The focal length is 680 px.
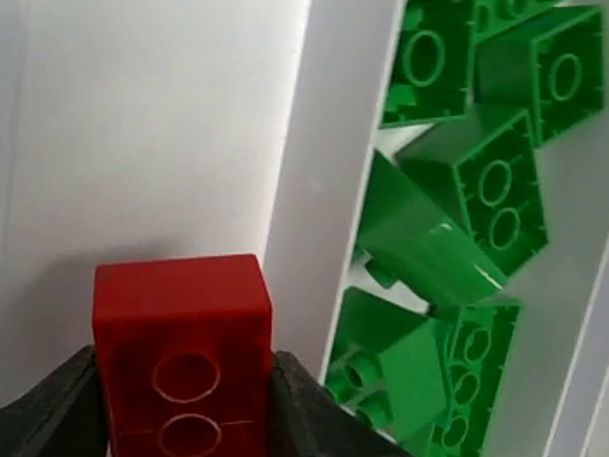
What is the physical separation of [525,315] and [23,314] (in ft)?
0.551

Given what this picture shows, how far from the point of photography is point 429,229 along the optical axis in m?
0.153

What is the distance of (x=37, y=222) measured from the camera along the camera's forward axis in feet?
0.476

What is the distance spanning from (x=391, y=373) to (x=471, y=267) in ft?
0.126

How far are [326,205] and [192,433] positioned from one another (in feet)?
0.214

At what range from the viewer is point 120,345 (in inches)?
4.57

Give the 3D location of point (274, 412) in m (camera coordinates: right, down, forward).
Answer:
(-0.006, 0.034, 0.125)

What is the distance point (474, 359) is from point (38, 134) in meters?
0.162

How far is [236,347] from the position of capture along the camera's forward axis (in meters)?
0.121

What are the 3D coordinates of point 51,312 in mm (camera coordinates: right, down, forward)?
(-59, 19, 152)

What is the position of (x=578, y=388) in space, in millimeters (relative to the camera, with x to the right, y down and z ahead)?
(91, 54, 235)

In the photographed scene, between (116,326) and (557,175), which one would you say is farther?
(557,175)

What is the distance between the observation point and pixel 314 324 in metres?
0.168

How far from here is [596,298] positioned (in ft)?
0.746

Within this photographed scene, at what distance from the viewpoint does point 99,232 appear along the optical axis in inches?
6.11

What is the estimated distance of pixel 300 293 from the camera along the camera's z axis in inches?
6.78

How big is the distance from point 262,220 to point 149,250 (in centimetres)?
3.3

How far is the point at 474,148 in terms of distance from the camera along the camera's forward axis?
0.193 meters

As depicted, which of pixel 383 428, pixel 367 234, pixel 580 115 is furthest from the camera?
pixel 580 115

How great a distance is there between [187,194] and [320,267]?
0.037 metres

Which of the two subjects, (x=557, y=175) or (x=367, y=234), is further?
(x=557, y=175)

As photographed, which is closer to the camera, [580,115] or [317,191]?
[317,191]

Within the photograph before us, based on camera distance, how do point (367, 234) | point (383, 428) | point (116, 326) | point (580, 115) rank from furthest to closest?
point (580, 115) > point (383, 428) > point (367, 234) > point (116, 326)
